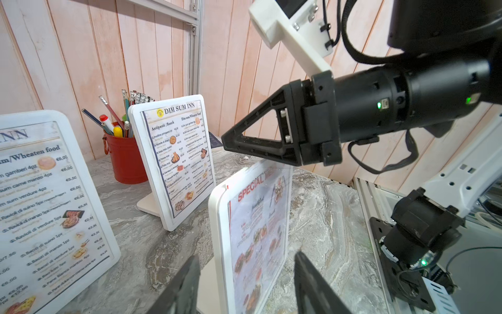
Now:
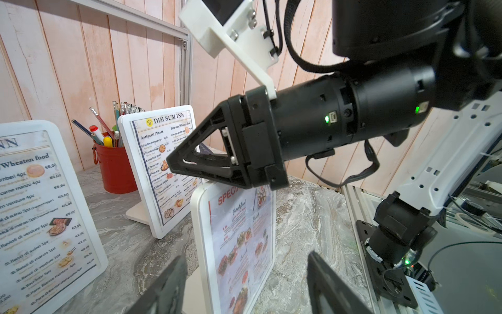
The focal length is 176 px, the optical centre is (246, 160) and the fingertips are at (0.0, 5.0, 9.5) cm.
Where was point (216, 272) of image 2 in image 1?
[232, 270]
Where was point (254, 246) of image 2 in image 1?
[269, 243]
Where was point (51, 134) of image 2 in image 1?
[60, 125]
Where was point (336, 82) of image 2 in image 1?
[390, 72]
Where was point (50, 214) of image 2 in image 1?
[62, 207]
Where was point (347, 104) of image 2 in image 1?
[400, 92]
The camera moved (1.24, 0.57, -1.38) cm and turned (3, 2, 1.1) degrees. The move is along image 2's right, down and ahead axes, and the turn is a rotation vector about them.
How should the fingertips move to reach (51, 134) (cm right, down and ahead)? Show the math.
In image 1: (60, 125)
Lens distortion: small
Without the rotation = (60, 125) rotated by (-3, -2, -1.1) degrees = (48, 137)
Shift in x = 48 - 51 = -3 px, too small to triangulate
Estimated depth ≈ 20.0 cm
Right of the camera ≈ -22.3 cm
Down from the camera ≈ -2.9 cm
From the fingertips = (right, down, depth) - fingertips = (-22.3, -2.9, 20.0) - (0.0, 5.0, 9.5) = (-22.3, -7.9, 10.5) cm
Would closing now pinch that exact spot? no
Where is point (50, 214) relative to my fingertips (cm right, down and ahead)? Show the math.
In image 1: (62, 207)
Lens distortion: small
Without the rotation = (62, 207) rotated by (-3, -2, -1.1) degrees = (46, 223)
Shift in y = 223 - 214 = 9 px, too small to triangulate
Estimated depth ≈ 20.8 cm
Right of the camera ≈ -23.4 cm
Down from the camera ≈ 6.0 cm
From the fingertips = (right, down, depth) - fingertips = (-23.4, 6.0, 20.8) - (0.0, 5.0, 9.5) = (-23.4, 1.0, 11.3) cm
Would closing now pinch that exact spot? no
